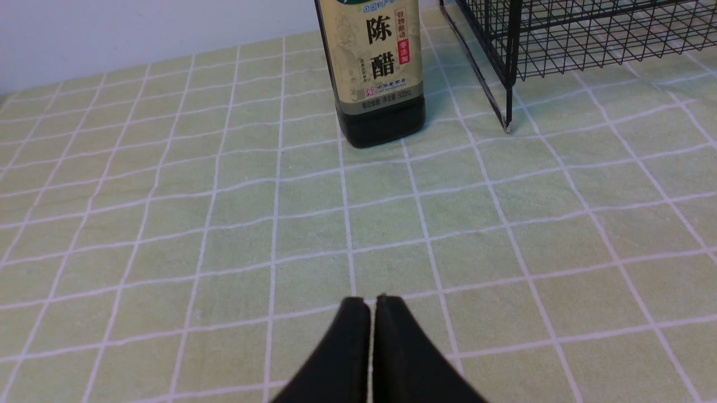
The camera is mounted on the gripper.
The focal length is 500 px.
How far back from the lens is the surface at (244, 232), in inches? Around 13.4 inches.
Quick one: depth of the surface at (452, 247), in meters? Around 0.309 meters.
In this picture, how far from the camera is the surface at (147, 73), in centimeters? Around 53.0 centimeters.
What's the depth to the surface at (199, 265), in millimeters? Around 322 millimeters.
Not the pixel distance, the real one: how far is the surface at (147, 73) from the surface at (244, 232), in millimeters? Around 285 millimeters.
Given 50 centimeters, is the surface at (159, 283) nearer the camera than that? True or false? True.
